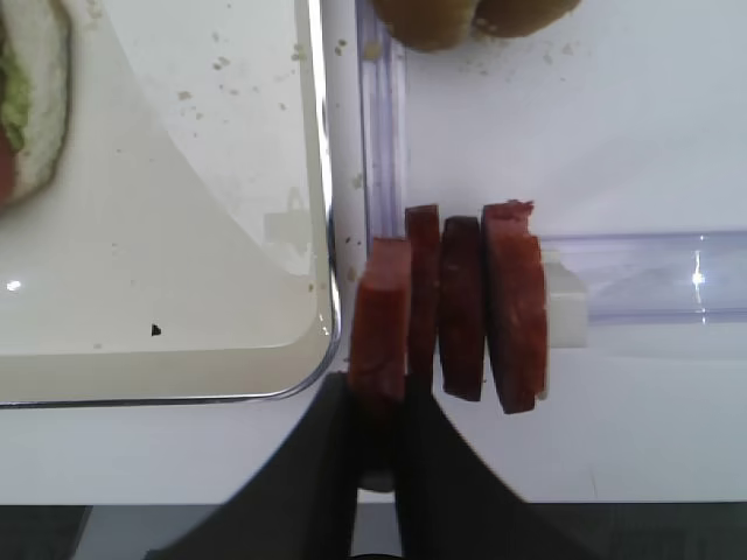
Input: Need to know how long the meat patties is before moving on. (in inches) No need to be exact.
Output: 2
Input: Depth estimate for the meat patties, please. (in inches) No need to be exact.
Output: 6
